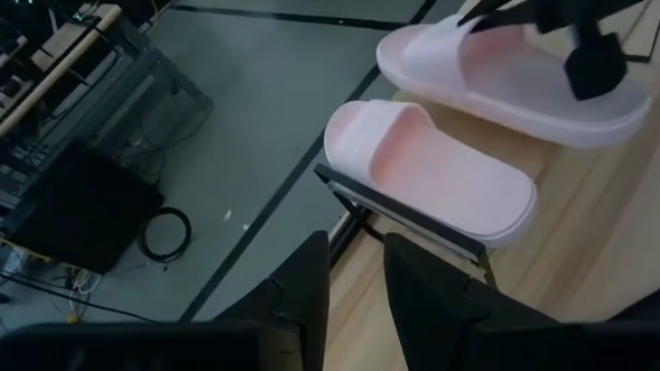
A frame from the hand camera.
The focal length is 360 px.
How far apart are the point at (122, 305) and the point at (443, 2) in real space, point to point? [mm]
2538 millimeters.

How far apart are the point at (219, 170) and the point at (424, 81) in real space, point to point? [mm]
2027 millimeters.

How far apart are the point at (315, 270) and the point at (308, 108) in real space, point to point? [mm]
2174 millimeters.

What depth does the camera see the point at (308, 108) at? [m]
2.193 meters.

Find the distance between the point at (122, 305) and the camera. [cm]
198.3 centimeters.

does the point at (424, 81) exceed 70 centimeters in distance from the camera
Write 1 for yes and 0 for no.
0

